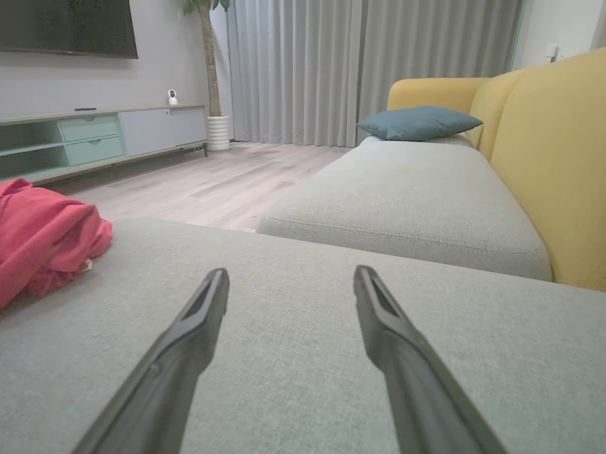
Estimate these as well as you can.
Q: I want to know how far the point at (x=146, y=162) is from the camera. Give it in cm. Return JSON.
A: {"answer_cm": 296.8}
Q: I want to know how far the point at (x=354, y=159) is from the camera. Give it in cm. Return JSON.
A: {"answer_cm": 105.9}
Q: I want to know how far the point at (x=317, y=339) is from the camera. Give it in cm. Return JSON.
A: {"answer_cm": 24.5}
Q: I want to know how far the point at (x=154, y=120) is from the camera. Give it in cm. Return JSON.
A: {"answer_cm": 251.7}
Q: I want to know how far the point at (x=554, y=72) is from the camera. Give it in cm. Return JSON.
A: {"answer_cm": 87.1}
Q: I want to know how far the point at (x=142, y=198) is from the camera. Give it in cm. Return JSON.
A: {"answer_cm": 188.8}
